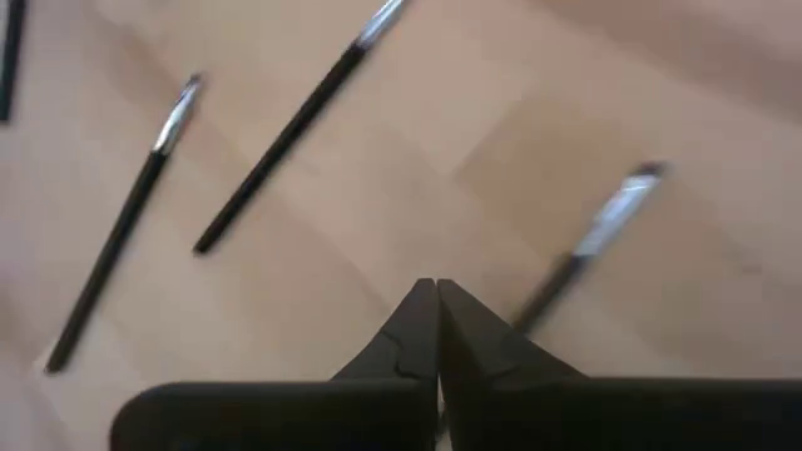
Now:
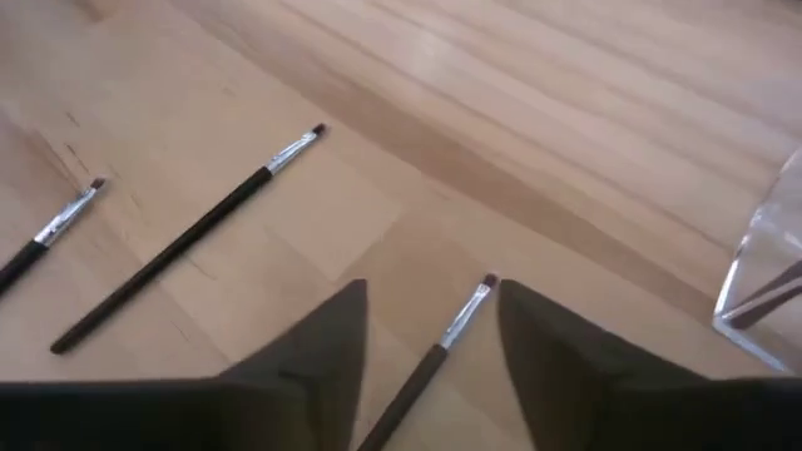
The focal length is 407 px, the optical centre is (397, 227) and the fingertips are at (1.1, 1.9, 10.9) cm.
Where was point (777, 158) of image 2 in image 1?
out of view
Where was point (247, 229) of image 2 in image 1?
[348, 121]
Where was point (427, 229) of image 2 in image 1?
[563, 105]
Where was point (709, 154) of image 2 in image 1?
out of view
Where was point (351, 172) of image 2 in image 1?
[462, 32]
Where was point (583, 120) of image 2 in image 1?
out of view
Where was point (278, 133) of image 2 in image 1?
out of view
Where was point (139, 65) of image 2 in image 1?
out of view
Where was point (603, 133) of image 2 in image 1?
out of view
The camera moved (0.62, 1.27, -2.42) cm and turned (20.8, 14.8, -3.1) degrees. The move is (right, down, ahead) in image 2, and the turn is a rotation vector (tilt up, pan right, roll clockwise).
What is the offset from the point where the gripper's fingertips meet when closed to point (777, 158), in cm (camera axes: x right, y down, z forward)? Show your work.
In image 1: out of view, so can't triangulate
Depth by eye ≈ 19.4 cm
Right of the camera ≈ 18.4 cm
Down from the camera ≈ -3.3 cm
Offset = (right, down, depth) - fingertips = (18.4, -3.3, 19.4) - (1.1, 1.9, 10.9) = (17.3, -5.2, 8.5) cm
Is that point where the fingertips would close? no
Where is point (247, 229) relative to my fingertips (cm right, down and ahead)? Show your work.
In image 1: (348, 121)
Lens distortion: small
Corrected for the turn = (348, 121) rotated by (-20.8, -14.8, 3.1) degrees = (240, 264)
Disparity in y = 264 - 229 = 35 px
Pixels from centre = 264 - 227 = 37 px
Depth = (focal length × move down - pixels from centre × move ahead) / disparity = (407 × 1.27 - 37 × (-2.42)) / 35 = (516.89 - (-89.54)) / 35 = 606.43 / 35 = 17.3 cm
Right of the camera = (x - centre x) × depth / focal length = (247 - 397) × 17.3 / 407 = -6.4 cm
Down from the camera = (y - centre y) × depth / focal length = (229 - 227) × 17.3 / 407 = 0.1 cm
Offset = (right, down, depth) - fingertips = (-6.4, 0.1, 17.3) - (1.1, 1.9, 10.9) = (-7.5, -1.8, 6.4) cm
Is that point where the fingertips would close? no
